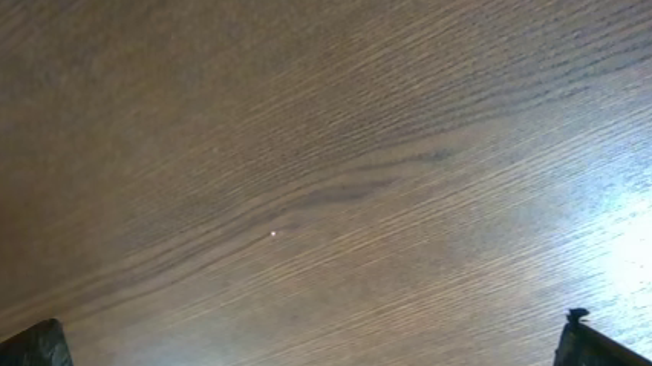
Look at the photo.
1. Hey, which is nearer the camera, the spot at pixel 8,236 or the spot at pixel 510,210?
spot at pixel 510,210
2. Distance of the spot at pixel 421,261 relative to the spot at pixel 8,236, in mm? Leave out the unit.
268
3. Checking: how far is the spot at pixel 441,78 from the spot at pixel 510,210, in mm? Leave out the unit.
84
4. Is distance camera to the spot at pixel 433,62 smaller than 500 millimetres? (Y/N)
Y.
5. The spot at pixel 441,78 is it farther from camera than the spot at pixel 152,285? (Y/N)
N.
